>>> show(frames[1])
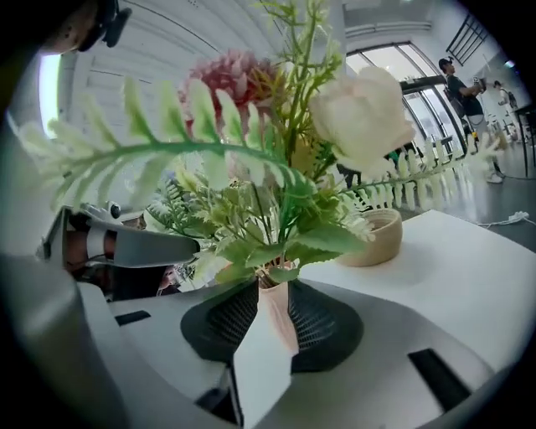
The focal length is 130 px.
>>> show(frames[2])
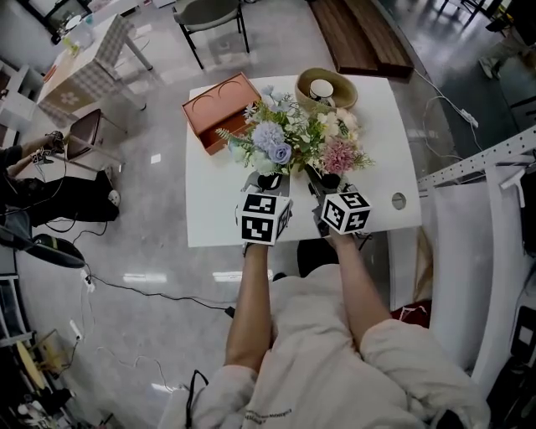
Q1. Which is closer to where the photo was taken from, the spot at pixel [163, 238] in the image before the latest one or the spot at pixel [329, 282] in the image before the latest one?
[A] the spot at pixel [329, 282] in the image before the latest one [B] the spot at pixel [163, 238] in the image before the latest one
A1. B

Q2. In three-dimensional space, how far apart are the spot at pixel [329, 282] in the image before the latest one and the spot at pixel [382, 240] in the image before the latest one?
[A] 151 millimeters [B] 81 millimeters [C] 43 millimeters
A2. A

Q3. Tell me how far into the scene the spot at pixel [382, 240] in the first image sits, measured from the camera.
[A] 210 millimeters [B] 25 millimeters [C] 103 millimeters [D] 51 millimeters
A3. A

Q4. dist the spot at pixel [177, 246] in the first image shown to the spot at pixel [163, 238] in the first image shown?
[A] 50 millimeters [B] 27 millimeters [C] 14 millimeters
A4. C

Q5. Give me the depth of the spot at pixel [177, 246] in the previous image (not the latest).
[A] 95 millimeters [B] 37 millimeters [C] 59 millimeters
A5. A

